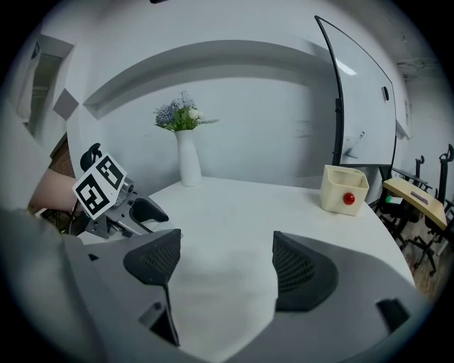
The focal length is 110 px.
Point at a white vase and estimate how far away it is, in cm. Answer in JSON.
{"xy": [188, 159], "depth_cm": 42.8}
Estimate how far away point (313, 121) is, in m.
0.59
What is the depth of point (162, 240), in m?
0.06
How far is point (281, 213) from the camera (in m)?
0.26
